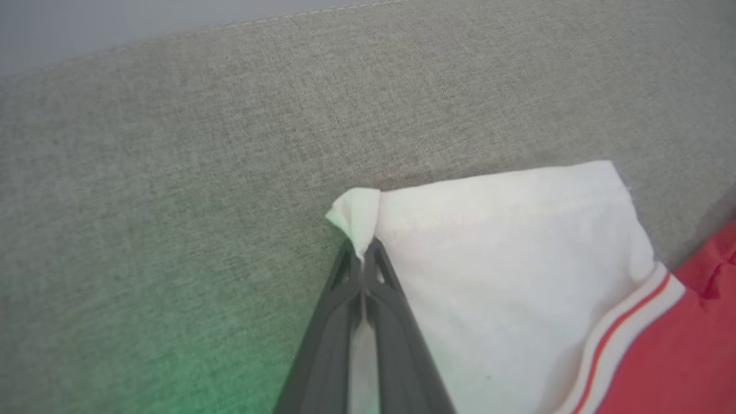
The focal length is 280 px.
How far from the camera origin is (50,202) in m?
0.090

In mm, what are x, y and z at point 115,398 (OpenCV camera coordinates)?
(-77, 63, 83)

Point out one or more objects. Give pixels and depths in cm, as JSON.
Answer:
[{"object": "white sleeve", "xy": [517, 259], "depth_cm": 11.0}]

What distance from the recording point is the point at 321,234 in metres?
0.107

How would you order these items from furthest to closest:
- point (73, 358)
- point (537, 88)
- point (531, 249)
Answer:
point (537, 88)
point (531, 249)
point (73, 358)

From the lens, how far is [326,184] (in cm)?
11.1

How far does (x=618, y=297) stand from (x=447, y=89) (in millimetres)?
118

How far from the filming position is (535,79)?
0.490 ft

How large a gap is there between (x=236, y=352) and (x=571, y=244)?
13.6 centimetres

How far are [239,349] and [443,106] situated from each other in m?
0.129

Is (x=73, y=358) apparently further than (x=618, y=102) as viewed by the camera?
No

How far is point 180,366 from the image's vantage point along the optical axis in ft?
0.292

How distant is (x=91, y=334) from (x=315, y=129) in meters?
0.101

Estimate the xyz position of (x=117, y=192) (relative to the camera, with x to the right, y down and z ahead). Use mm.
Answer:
(-85, -1, 95)

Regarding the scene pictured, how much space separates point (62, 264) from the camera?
8.7 cm

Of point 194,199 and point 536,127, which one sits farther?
point 536,127

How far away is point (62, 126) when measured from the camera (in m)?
0.094

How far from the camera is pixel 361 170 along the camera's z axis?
0.374 ft
